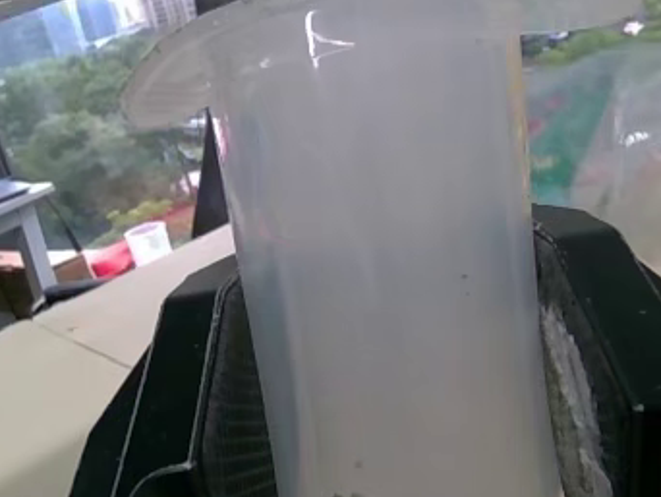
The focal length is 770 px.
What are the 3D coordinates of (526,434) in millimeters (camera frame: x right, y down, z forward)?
(21, 20, 81)

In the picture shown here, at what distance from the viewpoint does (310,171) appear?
0.077 meters

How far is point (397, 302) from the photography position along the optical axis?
0.253ft

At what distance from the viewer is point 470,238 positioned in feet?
0.255

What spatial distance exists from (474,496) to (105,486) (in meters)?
0.039

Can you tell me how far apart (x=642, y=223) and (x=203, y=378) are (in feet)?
1.149

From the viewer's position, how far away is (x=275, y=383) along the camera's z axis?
0.082m

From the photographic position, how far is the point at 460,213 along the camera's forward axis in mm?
77

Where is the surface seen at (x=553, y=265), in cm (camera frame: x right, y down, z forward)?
(2.3, 0.2, 8.1)

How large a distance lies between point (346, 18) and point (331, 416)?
0.041m

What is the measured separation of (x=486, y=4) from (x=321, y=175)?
0.023 meters

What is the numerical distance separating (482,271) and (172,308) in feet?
0.106

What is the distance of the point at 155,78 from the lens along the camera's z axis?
0.264ft

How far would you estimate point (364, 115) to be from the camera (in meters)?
0.075

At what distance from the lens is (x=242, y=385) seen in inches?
3.10

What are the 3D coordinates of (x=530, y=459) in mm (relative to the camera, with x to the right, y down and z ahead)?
(21, 22, 82)

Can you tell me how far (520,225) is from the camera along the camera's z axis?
0.081 m

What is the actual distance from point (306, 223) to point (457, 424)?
2.6 centimetres
